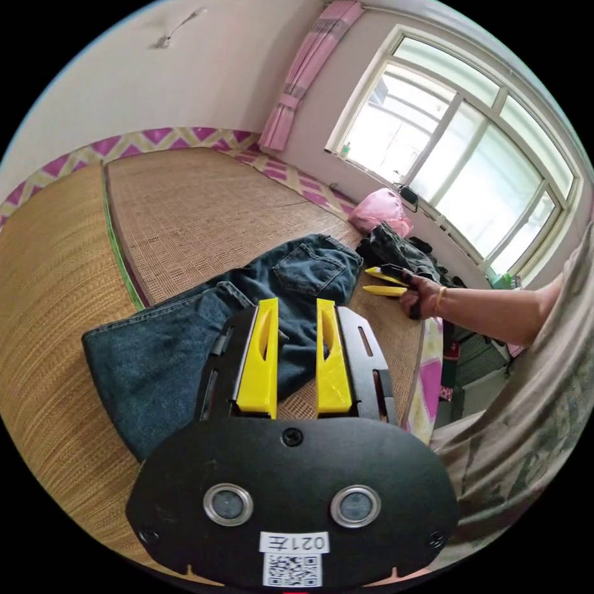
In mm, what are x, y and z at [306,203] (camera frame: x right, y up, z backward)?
(59, 600, -1080)

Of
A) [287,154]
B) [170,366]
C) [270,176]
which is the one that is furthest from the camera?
[287,154]

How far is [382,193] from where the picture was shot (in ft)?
3.400

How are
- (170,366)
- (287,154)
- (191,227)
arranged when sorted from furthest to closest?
(287,154) → (191,227) → (170,366)

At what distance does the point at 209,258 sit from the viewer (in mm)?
507

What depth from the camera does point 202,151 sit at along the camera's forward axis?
4.006 feet

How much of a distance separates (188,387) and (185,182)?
0.996 metres

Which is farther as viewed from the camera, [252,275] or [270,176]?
[270,176]

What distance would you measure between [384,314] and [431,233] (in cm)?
144.6

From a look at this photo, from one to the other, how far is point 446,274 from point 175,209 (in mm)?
2249

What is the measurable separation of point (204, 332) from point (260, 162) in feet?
5.739

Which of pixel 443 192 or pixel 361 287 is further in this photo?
pixel 443 192

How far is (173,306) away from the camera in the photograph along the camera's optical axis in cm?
35.5

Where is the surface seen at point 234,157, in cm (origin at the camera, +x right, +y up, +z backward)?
(-57.2, 126.7, -131.3)

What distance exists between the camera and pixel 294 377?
1.176 ft

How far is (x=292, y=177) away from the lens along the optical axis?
4.562 feet

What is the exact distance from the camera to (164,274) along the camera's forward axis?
1.345 ft

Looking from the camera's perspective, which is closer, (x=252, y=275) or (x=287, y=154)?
(x=252, y=275)

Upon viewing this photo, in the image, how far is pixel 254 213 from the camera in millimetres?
772

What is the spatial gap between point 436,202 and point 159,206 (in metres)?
2.143

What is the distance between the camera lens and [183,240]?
0.509 m

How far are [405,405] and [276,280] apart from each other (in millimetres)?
556

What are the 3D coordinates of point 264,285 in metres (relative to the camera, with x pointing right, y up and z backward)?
(-0.089, 0.031, -0.494)
